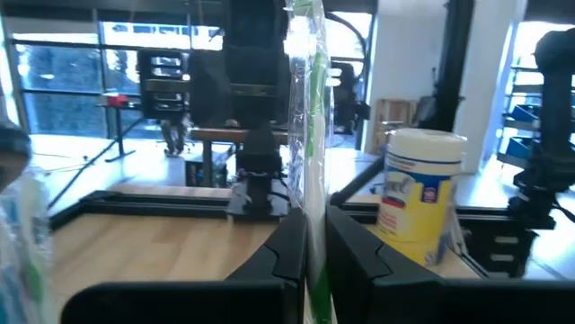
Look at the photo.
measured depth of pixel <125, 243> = 0.50 m.
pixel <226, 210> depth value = 0.60 m.
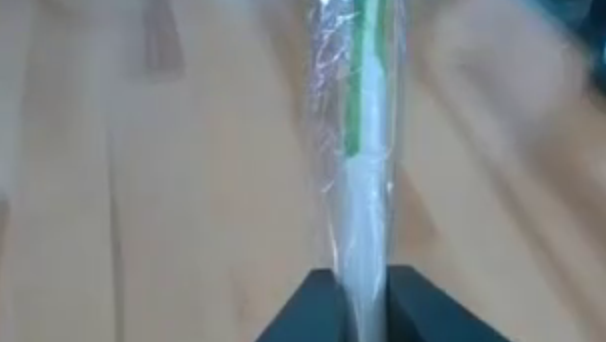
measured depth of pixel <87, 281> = 0.25 m.
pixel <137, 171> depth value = 0.30 m.
